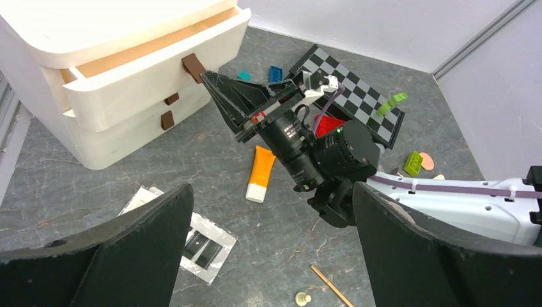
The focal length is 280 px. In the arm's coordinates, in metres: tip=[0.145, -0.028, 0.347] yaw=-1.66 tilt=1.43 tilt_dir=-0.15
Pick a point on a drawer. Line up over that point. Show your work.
Drawer: at (117, 84)
Spot straight below the gripper: (196, 272)
Error right in the picture ~ -0.125 m
Error up in the picture ~ 0.147 m
Picture right, in the arm's axes = (cos(yaw), sin(yaw)) = (cos(-1.66), sin(-1.66)) = (-0.089, -0.996)
Picture up, in the arm's axes = (-sin(yaw), cos(yaw)) = (0.996, -0.089)
Move = error right * picture right + error up * picture up = -0.125 * (-0.089, -0.996) + 0.147 * (0.996, -0.089) = (0.158, 0.111) m
Target = tip + move = (0.145, -0.028) + (0.158, 0.111) = (0.303, 0.083) m
Distance to move = sqrt(0.158**2 + 0.111**2) = 0.193 m
Lined up to begin with (within 0.02 m)? 0.193 >= 0.02, so no
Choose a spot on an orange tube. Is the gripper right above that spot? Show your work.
Orange tube: at (264, 159)
Spot straight below the gripper: (196, 272)
Error right in the picture ~ 0.103 m
Error up in the picture ~ 0.211 m
Picture right, in the arm's axes = (cos(yaw), sin(yaw)) = (cos(-1.66), sin(-1.66)) = (-0.089, -0.996)
Picture up, in the arm's axes = (-sin(yaw), cos(yaw)) = (0.996, -0.089)
Move = error right * picture right + error up * picture up = 0.103 * (-0.089, -0.996) + 0.211 * (0.996, -0.089) = (0.201, -0.121) m
Target = tip + move = (0.145, -0.028) + (0.201, -0.121) = (0.346, -0.149) m
Distance to move = sqrt(0.201**2 + (-0.121)**2) = 0.235 m
Lined up (within 0.02 m)? 0.235 >= 0.02, so no
